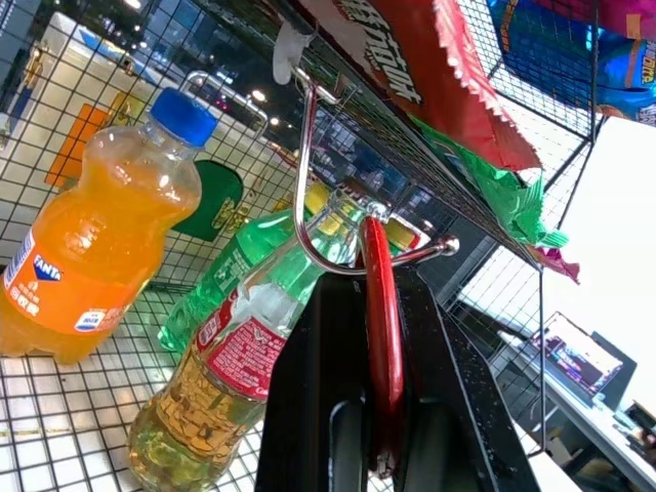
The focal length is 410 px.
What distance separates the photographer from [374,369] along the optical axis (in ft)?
0.199

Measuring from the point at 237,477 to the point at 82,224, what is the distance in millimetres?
168

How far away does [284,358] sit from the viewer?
0.216 ft

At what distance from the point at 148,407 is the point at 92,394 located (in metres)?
0.046

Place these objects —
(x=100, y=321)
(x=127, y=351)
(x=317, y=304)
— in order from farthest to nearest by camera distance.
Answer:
(x=127, y=351) → (x=100, y=321) → (x=317, y=304)

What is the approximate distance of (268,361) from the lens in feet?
0.581

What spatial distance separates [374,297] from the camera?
0.066 meters

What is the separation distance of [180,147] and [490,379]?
0.182 metres

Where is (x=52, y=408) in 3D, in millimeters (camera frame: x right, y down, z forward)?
(-140, 81, 203)

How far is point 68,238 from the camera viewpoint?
0.188m

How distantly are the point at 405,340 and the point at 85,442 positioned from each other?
208mm

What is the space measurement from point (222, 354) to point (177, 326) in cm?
11.6

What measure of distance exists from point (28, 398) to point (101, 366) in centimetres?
4.4

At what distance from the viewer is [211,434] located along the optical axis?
0.625 ft

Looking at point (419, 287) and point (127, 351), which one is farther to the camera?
point (127, 351)

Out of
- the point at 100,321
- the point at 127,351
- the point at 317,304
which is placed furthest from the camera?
the point at 127,351

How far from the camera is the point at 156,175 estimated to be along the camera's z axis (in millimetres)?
195

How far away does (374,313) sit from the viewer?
6.5 centimetres

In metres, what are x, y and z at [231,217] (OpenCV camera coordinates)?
(-0.079, -0.026, 0.331)

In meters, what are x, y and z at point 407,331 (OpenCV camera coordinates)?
(0.013, 0.013, 0.066)

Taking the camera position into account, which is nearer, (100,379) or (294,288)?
(294,288)

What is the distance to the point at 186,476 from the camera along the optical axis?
199 millimetres
